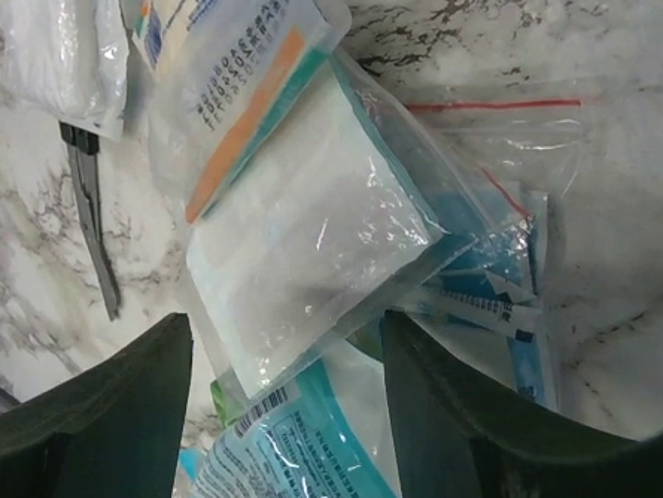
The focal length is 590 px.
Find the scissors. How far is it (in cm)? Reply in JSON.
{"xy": [82, 142], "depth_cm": 27.6}
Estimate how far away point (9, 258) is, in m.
0.436
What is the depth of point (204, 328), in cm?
26.2
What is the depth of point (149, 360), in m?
0.109
